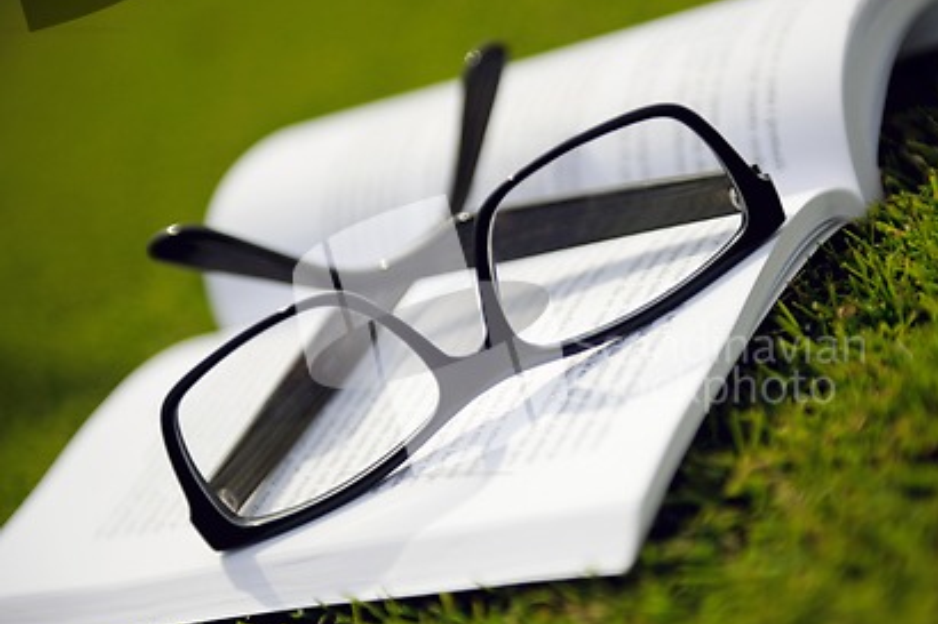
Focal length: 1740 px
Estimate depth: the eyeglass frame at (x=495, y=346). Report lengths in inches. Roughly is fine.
I'd estimate 14 inches.

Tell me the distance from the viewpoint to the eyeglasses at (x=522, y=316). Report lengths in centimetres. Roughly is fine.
36 centimetres.

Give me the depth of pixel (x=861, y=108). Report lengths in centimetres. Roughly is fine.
The camera is 37 centimetres from pixel (x=861, y=108).

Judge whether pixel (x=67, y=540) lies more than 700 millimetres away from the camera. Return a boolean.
false

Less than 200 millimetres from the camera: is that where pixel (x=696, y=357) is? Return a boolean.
false

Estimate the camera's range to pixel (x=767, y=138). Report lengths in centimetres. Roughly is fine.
About 38 centimetres from the camera.

